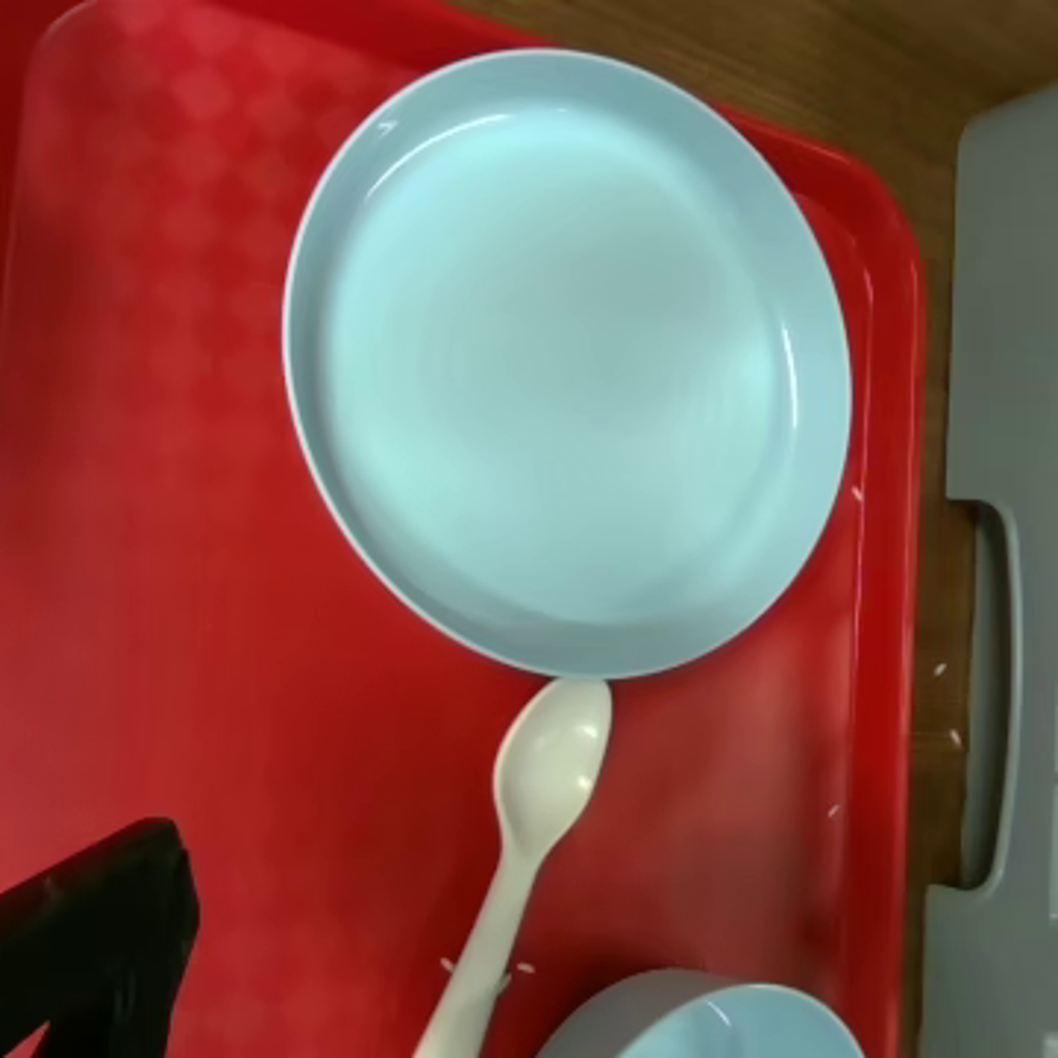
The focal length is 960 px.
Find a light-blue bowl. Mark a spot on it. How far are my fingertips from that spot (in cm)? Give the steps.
Where the fingertips would meet: at (652, 869), depth ≈ 9.5 cm
Light-blue bowl: at (565, 357), depth ≈ 29.5 cm
Ahead = object depth - fingertip depth = 29.5 - 9.5 = 20.0 cm
Right of the fingertips ≈ -2.9 cm
Down from the fingertips ≈ -8.8 cm
Total distance = √(ahead² + right² + down²) = √(20.0² + (-2.9)² + (-8.8)²) = 22.0 cm
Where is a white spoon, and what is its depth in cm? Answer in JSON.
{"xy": [553, 747], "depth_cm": 28.0}
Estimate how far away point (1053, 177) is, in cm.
35.8
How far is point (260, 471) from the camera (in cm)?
25.1
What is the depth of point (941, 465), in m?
0.385
